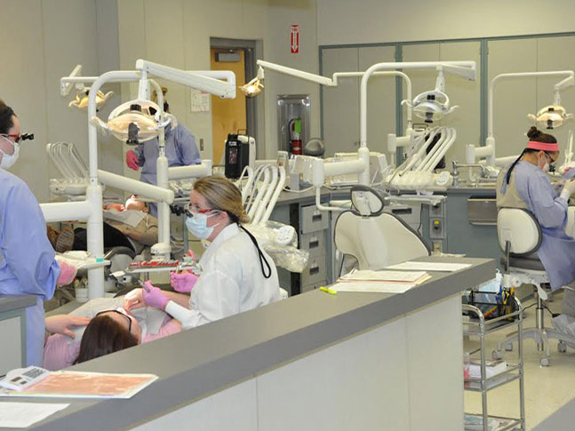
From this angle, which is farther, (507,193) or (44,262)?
(507,193)

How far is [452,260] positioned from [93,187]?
1726 millimetres

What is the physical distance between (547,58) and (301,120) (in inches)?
117

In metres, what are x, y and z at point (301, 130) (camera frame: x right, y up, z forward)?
(0.17, 1.05, 11.23)

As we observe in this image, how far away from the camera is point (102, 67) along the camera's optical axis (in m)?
9.13

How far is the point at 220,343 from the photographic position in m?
2.36

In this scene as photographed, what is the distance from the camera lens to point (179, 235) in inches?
254

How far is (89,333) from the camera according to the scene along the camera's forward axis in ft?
10.1

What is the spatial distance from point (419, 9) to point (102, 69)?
389cm

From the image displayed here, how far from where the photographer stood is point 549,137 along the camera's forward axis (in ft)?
19.4

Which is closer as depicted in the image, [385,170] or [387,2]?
[385,170]

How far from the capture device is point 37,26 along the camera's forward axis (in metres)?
8.34

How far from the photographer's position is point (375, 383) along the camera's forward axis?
303cm

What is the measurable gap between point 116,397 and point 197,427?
1.31ft

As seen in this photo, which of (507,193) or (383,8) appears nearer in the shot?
(507,193)

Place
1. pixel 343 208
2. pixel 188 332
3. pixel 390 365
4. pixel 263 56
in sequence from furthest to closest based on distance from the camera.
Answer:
pixel 263 56
pixel 343 208
pixel 390 365
pixel 188 332

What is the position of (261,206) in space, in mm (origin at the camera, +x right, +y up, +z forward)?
(-148, 51, 5266)

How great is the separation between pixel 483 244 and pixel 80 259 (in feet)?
13.0

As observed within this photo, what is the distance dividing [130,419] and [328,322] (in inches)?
32.5

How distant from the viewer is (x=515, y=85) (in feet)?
33.7

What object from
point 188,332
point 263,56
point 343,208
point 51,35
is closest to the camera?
point 188,332

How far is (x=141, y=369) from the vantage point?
7.00 feet

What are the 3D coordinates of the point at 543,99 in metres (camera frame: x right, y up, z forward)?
(2.85, 1.29, 10.20)
